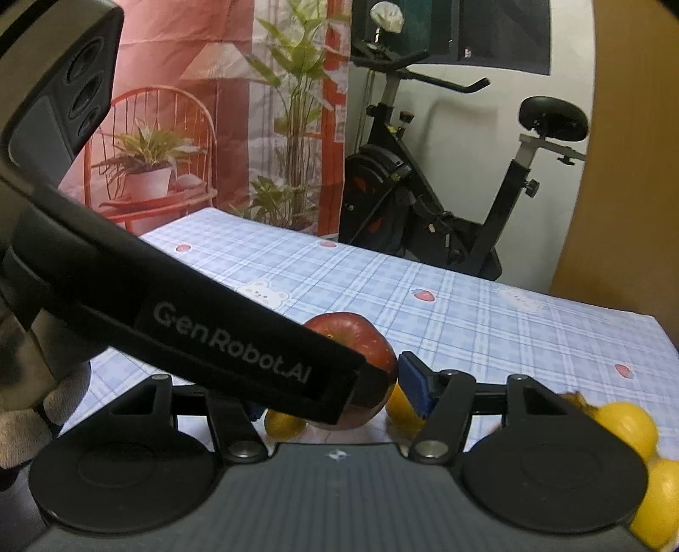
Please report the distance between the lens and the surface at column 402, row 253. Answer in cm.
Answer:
~126.5 centimeters
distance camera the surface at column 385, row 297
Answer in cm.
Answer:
~35.0 centimeters
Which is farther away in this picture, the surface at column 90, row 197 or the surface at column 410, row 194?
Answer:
The surface at column 410, row 194
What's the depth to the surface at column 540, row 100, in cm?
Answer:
~54.3 centimeters
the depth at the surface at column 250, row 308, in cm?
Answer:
~6.7 centimeters
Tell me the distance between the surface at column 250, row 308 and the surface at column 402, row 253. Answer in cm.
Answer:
~123.7 centimeters
